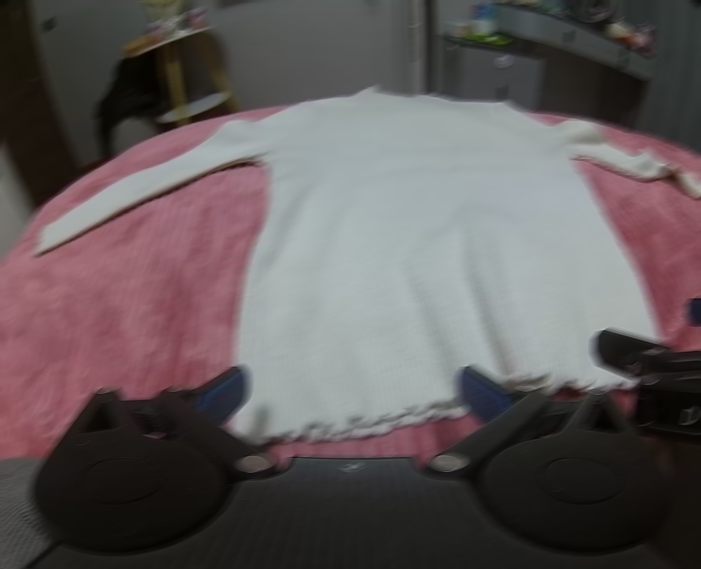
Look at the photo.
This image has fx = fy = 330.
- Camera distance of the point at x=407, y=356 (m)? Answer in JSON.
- {"result_m": 0.196}
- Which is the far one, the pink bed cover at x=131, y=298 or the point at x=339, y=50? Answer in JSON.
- {"result": "point at x=339, y=50"}
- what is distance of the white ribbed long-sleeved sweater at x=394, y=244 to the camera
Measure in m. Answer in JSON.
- {"result_m": 0.252}
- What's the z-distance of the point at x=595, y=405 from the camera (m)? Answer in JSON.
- {"result_m": 0.072}
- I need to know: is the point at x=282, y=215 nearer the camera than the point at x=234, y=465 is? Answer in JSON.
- {"result": false}
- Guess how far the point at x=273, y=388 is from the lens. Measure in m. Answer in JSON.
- {"result_m": 0.188}
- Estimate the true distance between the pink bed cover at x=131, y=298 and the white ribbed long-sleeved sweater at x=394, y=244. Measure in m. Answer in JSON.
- {"result_m": 0.235}
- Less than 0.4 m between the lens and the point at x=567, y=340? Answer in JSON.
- {"result": true}
